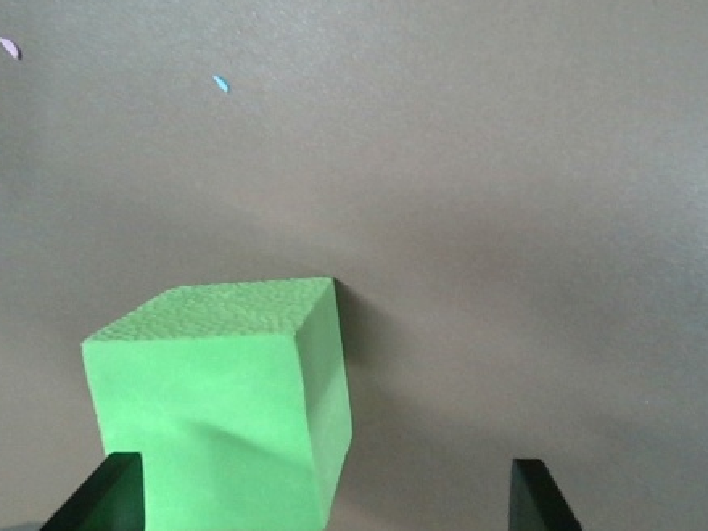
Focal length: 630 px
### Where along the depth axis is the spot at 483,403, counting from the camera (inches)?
It's 8.7 inches away.

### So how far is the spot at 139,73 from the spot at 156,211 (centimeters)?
Close to 4.7 centimeters.

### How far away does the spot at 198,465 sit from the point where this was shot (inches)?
Somewhere near 6.8 inches.

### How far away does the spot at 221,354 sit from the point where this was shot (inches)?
Around 6.5 inches.

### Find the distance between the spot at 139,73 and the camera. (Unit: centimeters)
Close to 21.1 centimeters.

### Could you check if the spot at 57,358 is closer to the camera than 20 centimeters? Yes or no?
no

